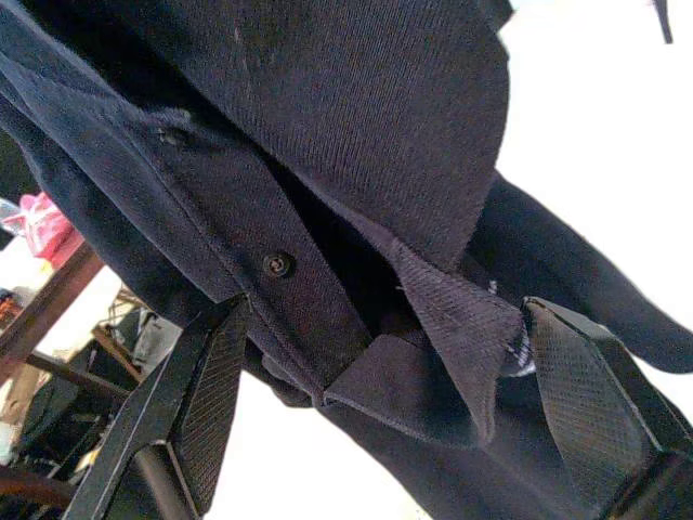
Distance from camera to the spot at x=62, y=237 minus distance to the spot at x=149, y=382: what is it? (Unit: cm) 95.4 cm.
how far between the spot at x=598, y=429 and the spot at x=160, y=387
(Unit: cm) 7.9 cm.
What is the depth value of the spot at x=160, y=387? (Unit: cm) 7.6 cm.
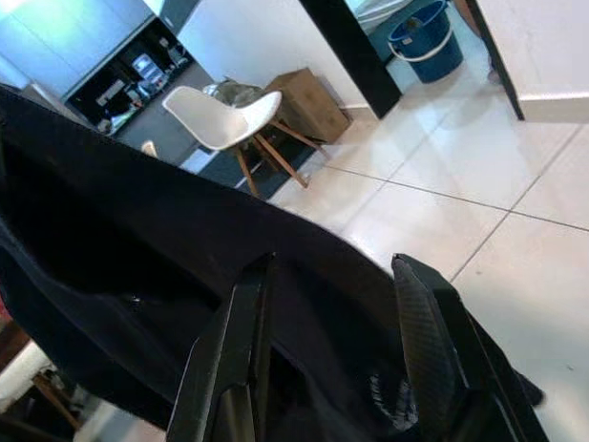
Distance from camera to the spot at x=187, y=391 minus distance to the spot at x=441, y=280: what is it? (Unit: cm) -2.1 cm.
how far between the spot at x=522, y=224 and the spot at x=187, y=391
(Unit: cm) 100.2 cm.
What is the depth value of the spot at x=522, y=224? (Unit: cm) 90.2 cm.
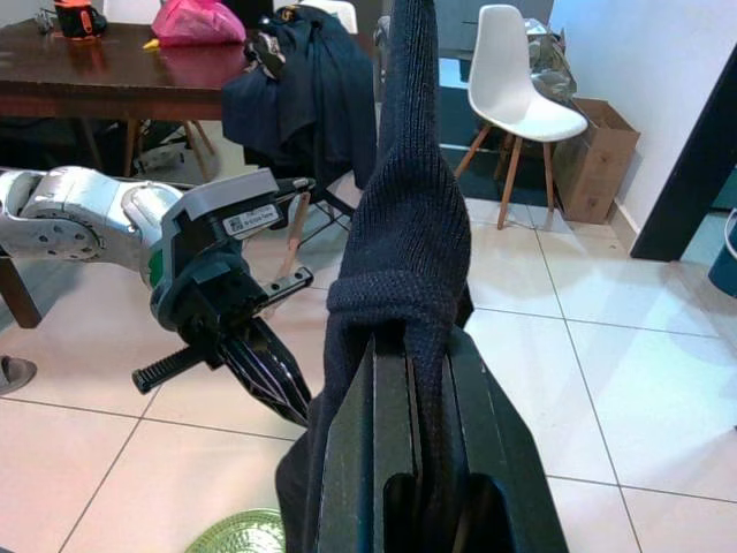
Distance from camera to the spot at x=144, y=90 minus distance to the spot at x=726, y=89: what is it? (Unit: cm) -27.5 cm.
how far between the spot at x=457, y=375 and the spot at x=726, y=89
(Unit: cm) 158.4 cm.
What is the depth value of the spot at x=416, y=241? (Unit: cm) 9.6 cm.
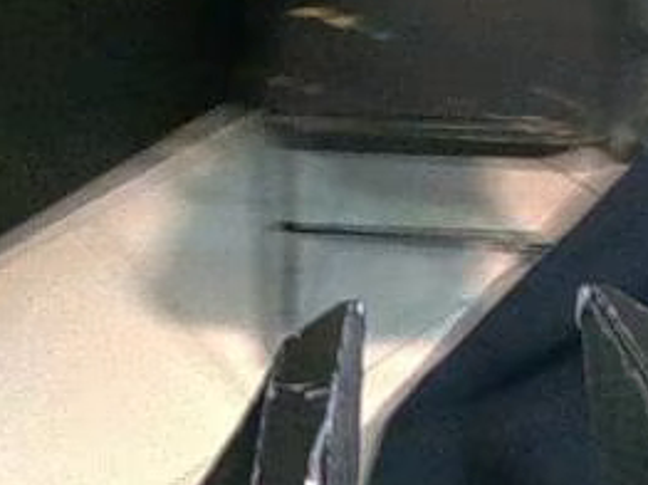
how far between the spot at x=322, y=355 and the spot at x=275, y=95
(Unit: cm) 85.8 cm.
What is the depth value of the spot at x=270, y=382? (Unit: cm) 9.3 cm.
